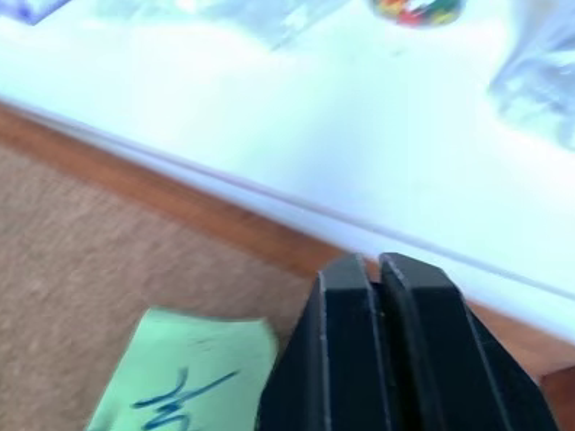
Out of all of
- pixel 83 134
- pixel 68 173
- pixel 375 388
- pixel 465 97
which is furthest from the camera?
pixel 465 97

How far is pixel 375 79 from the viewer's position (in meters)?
0.316

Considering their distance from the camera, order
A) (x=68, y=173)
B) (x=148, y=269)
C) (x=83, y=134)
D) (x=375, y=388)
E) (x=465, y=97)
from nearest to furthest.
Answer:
(x=375, y=388), (x=148, y=269), (x=68, y=173), (x=83, y=134), (x=465, y=97)

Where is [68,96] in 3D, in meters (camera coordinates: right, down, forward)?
(-0.110, -0.060, 0.291)

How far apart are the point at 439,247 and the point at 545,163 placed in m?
0.085

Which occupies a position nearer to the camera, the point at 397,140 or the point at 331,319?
the point at 331,319

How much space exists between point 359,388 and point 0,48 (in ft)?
1.049

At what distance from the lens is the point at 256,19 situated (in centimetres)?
33.6

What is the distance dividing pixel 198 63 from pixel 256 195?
4.06 inches

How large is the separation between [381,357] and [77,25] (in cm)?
32.3

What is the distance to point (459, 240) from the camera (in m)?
0.245

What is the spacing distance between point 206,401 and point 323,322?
0.392 feet

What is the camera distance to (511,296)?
0.226m

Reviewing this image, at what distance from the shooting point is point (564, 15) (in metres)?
0.298

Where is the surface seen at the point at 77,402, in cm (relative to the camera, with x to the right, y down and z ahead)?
(-6.6, 5.9, 17.7)

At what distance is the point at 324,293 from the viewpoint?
77mm

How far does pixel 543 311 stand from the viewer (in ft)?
0.727

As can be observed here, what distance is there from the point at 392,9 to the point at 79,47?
7.21 inches

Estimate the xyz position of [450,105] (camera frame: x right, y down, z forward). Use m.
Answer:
(0.087, -0.059, 0.306)

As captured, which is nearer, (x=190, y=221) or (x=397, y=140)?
(x=190, y=221)

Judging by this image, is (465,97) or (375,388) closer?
(375,388)

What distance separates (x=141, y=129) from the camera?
27.7 centimetres

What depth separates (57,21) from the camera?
336 mm
